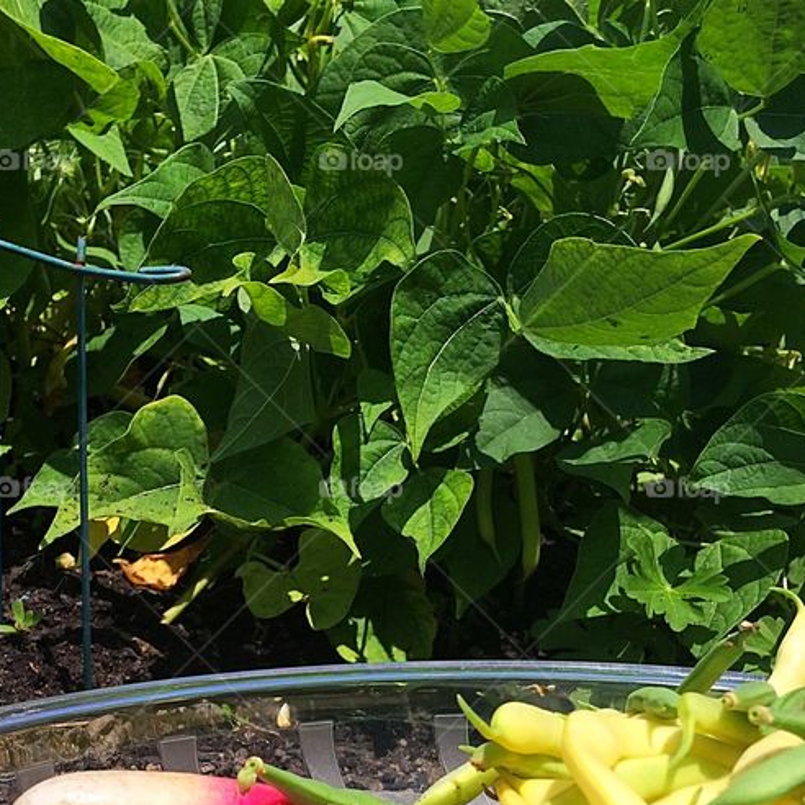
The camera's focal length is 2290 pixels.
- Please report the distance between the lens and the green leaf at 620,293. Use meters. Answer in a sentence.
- From the lens, the green leaf at 620,293 is about 0.97 m away.
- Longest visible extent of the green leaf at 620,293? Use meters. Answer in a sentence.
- Tip to tip, the green leaf at 620,293 measures about 0.11 m.
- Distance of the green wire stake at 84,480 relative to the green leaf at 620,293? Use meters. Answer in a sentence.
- The estimated distance from the green wire stake at 84,480 to the green leaf at 620,293 is 0.26 m.
